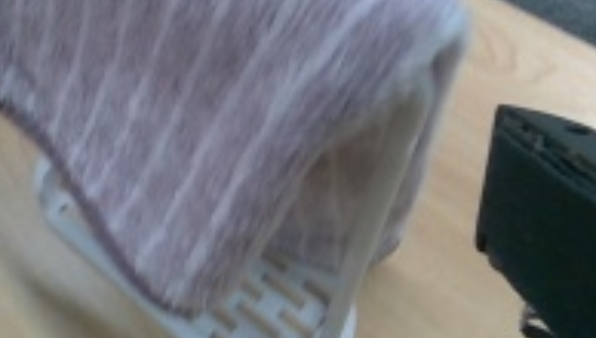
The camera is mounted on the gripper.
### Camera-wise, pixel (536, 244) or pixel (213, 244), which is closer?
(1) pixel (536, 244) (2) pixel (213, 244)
(1)

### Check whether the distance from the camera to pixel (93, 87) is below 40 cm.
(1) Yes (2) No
(1)

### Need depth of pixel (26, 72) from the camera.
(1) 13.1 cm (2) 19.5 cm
(2)

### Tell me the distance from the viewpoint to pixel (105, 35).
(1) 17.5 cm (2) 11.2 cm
(1)

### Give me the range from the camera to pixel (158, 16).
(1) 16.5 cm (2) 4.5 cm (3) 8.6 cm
(1)

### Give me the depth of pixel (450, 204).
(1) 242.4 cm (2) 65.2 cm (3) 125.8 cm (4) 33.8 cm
(4)

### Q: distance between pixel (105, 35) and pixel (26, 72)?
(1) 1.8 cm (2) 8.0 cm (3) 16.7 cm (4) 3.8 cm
(4)

